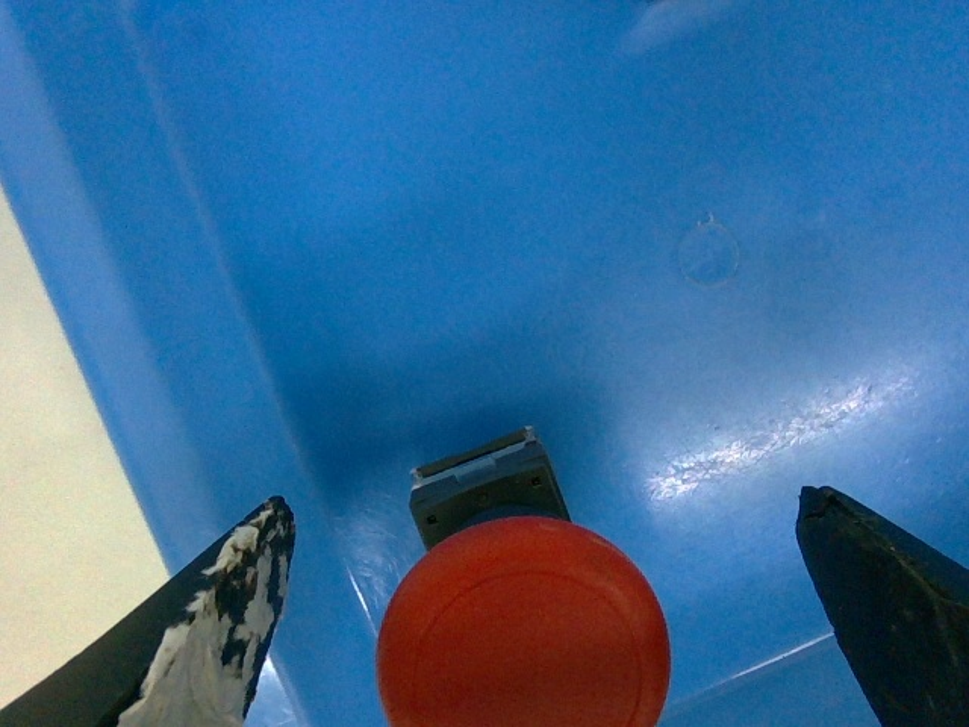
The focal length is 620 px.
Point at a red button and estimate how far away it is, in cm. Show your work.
Position in the image: (523, 621)
Opposite edges: (383, 621), (665, 621)
Span in pixels = 665 - 383 = 282 px
Real span ~ 3.7 cm
Depth = focal length * real span / span in pixels = 620 * 3.7 / 282 = 8.1 cm
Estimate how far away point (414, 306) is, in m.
0.15
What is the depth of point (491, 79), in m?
0.15
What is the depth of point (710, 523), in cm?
15.6
